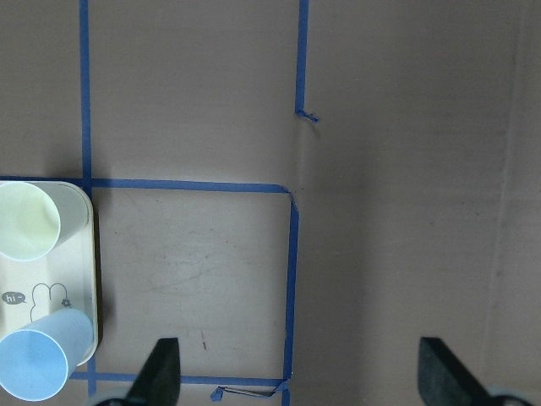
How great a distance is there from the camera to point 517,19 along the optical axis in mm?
428

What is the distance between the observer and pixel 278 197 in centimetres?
45.2

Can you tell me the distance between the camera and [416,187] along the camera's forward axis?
1.480ft

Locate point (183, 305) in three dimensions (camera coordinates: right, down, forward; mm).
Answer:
(-107, 121, 470)

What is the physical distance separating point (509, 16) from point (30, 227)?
59.2 cm

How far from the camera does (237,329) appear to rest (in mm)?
473

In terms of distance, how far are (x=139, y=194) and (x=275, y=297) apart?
7.88 inches

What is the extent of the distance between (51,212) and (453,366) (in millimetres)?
459

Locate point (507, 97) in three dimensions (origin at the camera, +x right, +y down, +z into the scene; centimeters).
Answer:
(26.4, -12.0, 43.9)

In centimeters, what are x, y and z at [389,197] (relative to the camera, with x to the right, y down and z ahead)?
(13.5, -0.8, 45.2)

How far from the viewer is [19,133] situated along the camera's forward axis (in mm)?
444

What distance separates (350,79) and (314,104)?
0.047 metres

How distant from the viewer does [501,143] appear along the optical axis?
0.445 metres

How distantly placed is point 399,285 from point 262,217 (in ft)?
0.596

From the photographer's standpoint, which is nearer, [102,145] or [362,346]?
[102,145]

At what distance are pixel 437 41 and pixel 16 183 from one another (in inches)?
18.33

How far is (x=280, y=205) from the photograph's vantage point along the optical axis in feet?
1.488

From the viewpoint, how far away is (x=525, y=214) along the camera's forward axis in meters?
0.456

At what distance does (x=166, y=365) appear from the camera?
127 millimetres

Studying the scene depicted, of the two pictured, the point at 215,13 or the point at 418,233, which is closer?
the point at 215,13
